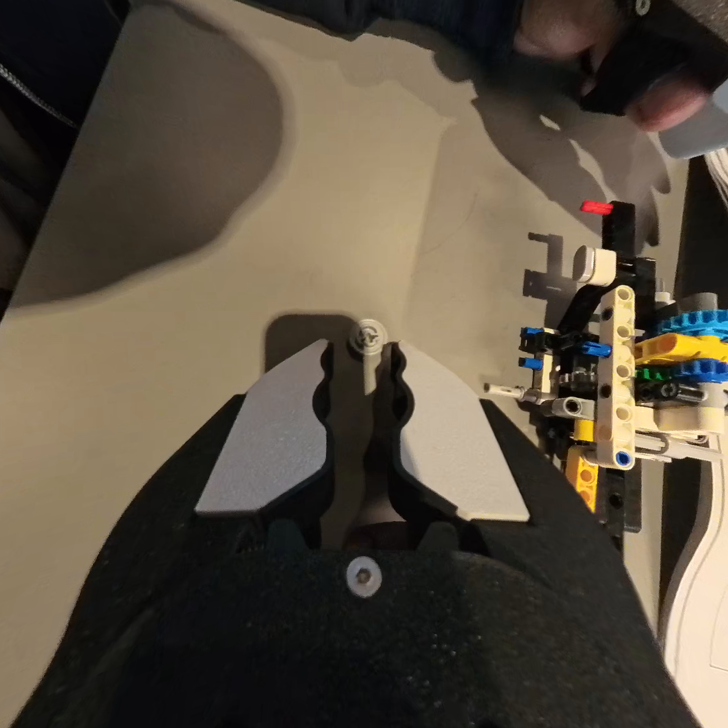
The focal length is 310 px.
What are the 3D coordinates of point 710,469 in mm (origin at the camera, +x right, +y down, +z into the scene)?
(150, 45, 132)

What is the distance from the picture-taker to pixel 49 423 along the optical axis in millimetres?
134

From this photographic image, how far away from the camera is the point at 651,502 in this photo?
145 millimetres

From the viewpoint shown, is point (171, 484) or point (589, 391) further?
point (589, 391)

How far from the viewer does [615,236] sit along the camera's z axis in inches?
5.04

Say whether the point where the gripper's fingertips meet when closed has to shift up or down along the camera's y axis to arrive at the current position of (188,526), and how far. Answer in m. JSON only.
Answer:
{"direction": "down", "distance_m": 0.040}

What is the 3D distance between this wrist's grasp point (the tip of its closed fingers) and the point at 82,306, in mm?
135

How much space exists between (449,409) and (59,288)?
0.614 feet

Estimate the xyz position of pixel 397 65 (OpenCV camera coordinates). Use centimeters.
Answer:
(2.1, -18.3, 18.7)

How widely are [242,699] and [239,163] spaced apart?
0.205 meters

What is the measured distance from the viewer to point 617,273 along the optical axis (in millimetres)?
125

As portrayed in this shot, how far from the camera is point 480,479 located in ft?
0.232

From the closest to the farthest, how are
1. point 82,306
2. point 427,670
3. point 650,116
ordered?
point 427,670 < point 650,116 < point 82,306

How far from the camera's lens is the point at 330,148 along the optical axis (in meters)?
0.173

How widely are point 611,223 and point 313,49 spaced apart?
19.7 centimetres

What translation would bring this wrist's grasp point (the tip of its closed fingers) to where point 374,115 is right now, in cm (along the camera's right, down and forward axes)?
(0.6, -13.7, 3.4)

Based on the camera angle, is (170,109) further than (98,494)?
Yes

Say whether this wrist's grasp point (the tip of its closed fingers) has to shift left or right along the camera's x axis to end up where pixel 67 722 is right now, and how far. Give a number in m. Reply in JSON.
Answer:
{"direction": "left", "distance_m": 0.035}

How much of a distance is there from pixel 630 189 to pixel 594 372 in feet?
0.419

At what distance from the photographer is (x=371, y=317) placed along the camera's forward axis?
0.508 feet

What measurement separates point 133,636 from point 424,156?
0.216 meters

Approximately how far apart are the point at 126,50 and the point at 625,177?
30.0 centimetres

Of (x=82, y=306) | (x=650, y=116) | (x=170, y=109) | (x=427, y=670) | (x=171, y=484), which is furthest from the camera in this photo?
(x=170, y=109)

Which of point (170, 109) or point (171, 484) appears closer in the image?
point (171, 484)

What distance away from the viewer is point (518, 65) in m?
0.194

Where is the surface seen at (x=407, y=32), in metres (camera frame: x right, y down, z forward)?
(0.027, -0.210, 0.193)

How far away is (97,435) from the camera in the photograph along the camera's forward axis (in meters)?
0.135
